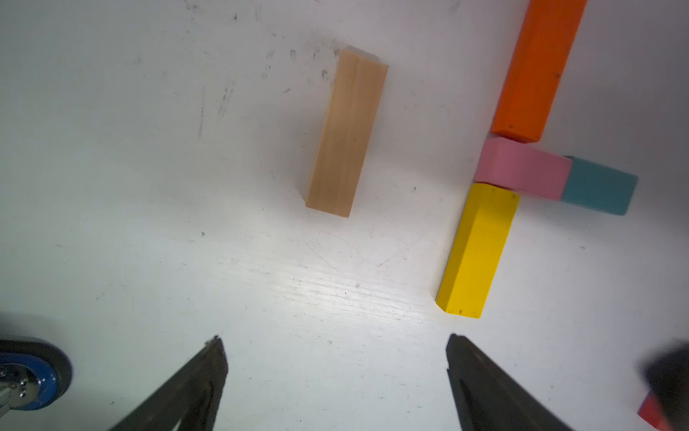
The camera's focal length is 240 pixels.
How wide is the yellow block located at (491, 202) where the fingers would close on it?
Approx. 3.2 centimetres
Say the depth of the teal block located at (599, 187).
Approx. 16.9 centimetres
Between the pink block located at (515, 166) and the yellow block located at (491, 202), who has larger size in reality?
The yellow block
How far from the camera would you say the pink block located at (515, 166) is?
Approx. 15.9 centimetres
